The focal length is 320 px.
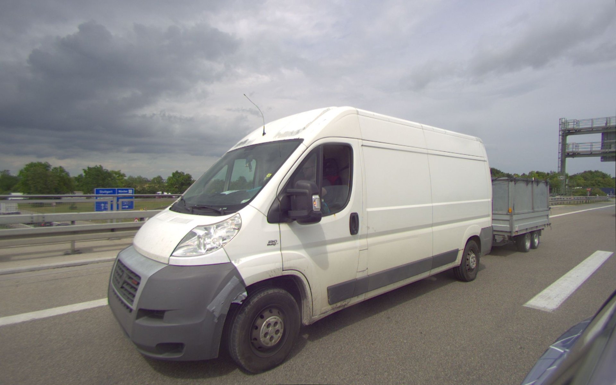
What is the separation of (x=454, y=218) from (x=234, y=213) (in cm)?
334

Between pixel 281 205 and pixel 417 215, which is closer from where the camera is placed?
pixel 281 205

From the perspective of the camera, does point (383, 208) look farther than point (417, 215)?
No

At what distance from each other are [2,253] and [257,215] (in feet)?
21.8

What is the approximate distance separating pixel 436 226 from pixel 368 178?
61.2 inches

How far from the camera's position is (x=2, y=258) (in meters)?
6.09

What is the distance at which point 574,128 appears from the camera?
41.5 m

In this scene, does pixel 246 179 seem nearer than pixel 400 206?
No

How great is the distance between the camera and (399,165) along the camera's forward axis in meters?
3.91

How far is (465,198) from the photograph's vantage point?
5002mm

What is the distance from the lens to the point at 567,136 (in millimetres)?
41737

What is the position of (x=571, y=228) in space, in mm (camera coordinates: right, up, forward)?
(10329, -1485, 12309)

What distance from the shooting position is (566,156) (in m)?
42.0

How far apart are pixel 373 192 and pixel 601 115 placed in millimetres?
51695

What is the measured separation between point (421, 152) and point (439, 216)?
0.94 metres

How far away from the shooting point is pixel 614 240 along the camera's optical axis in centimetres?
955

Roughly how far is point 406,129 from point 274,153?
1915 mm

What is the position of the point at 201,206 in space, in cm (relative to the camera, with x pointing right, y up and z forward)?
(-128, -21, 397)

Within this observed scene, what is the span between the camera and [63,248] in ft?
22.8

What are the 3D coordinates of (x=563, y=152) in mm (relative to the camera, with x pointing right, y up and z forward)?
(34168, 4535, 41892)

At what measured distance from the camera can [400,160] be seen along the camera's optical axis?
3961 millimetres

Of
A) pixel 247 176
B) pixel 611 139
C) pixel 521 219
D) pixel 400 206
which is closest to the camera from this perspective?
pixel 400 206

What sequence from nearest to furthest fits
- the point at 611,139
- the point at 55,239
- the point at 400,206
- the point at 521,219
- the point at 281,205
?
the point at 281,205 → the point at 400,206 → the point at 55,239 → the point at 521,219 → the point at 611,139
